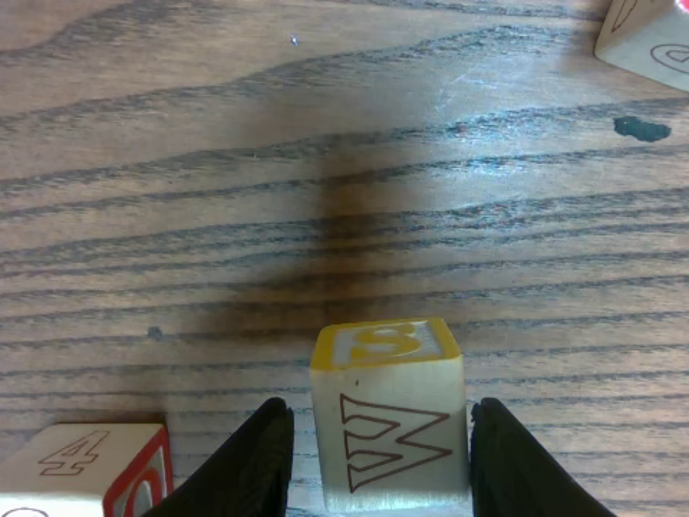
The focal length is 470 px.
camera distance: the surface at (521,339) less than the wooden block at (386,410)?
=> nope
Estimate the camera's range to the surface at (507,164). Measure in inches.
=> 4.2 in
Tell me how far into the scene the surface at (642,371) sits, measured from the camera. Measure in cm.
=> 11.2 cm
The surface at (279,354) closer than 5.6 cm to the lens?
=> nope
